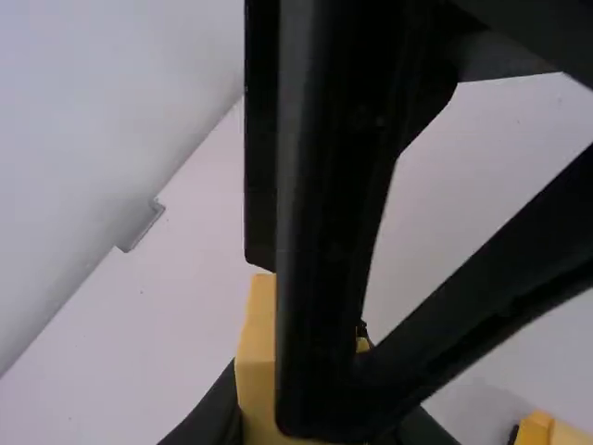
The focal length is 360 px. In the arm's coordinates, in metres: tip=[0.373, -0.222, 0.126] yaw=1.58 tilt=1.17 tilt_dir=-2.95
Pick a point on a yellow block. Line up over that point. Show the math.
Yellow block: pixel (255, 366)
Spot straight below the gripper: (306, 357)
Gap right in the picture ~ 0.006 m (as if seen from straight overhead; perspective puts the point's pixel left of the landing spot)
Gap up in the picture ~ -0.013 m
Picture right, in the arm's axes = (cos(yaw), sin(yaw)) = (cos(1.58), sin(1.58)) = (-0.009, 1.000)
Picture up, in the arm's axes = (-sin(yaw), cos(yaw)) = (-1.000, -0.009)
Move = gap right * picture right + gap up * picture up = 0.006 * (-0.009, 1.000) + (-0.013) * (-1.000, -0.009) = (0.013, 0.006) m
Goal = tip + move = (0.373, -0.222) + (0.013, 0.006) = (0.386, -0.216) m
Length of the move = sqrt(0.013**2 + 0.006**2) = 0.014 m
Lined up before the move (within 0.02 m)? 0.014 < 0.02, so yes
